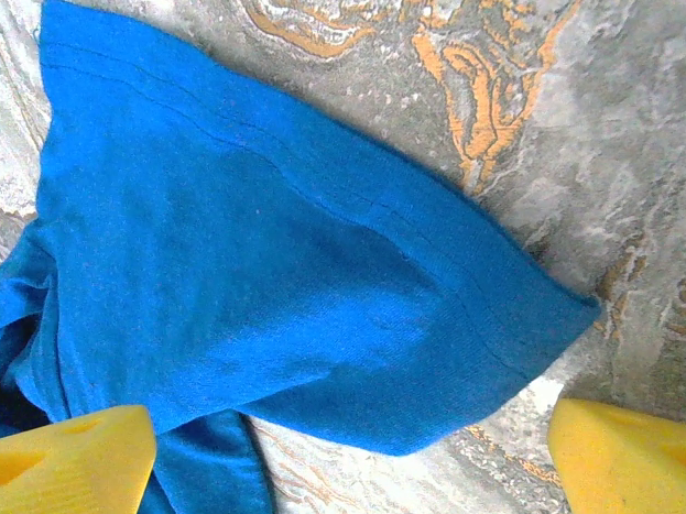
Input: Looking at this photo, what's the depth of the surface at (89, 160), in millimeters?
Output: Estimated at 146 millimeters.
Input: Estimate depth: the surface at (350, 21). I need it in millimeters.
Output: I'd say 91 millimeters.
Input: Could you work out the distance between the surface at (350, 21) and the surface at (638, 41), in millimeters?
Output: I'd say 53 millimeters.
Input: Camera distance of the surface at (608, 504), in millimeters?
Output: Approximately 75 millimeters.
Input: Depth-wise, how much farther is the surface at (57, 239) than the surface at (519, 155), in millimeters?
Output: About 80 millimeters.
